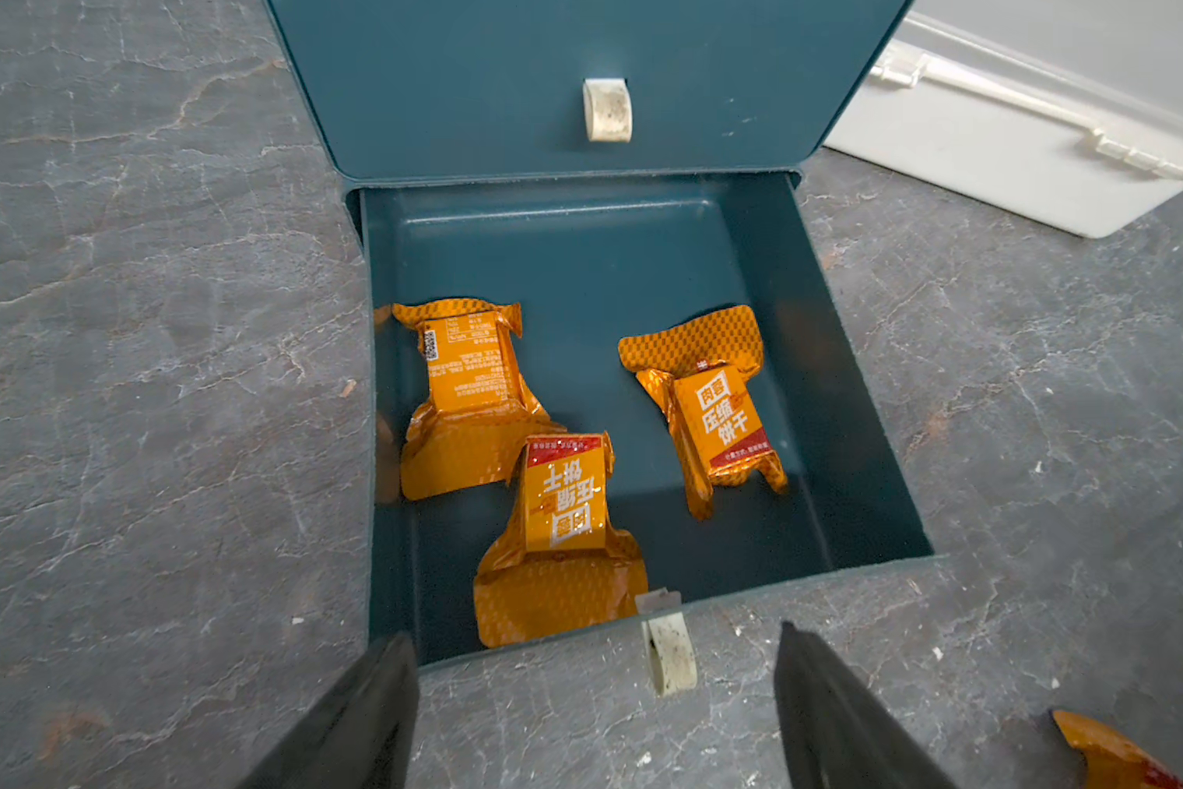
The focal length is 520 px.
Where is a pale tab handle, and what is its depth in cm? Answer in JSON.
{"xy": [608, 102], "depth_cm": 16.1}
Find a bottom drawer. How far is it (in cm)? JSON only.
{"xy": [613, 258], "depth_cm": 28.0}
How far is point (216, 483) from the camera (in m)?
0.21
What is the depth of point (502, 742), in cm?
19.1
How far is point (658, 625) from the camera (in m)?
0.18
